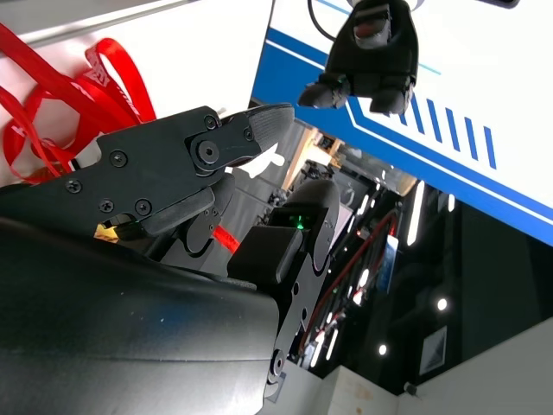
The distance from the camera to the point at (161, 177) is 80 millimeters.
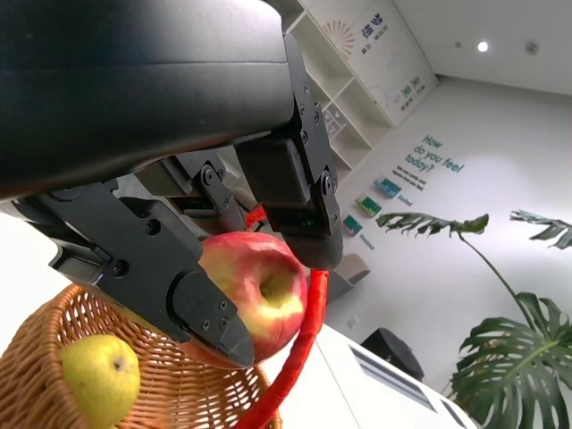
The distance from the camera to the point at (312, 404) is 496 millimeters.
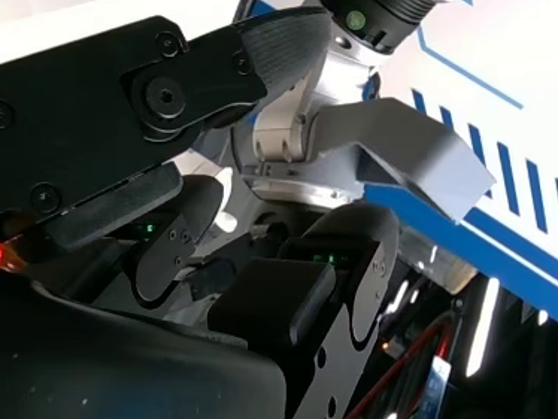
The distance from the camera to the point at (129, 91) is 84 millimeters.
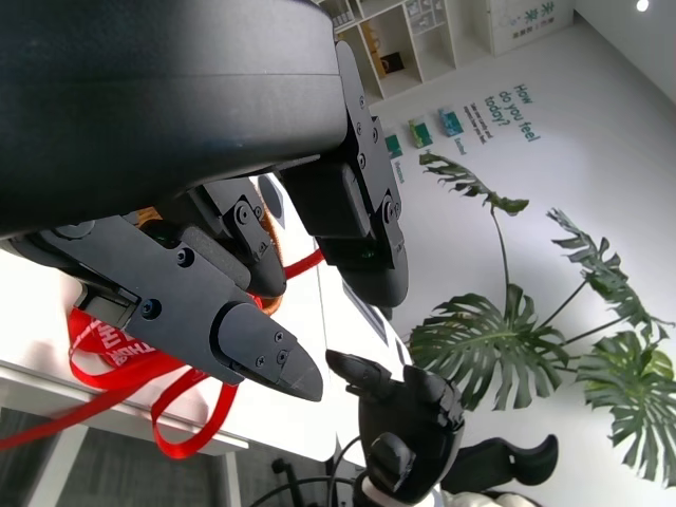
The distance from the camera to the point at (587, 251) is 2045 millimeters.
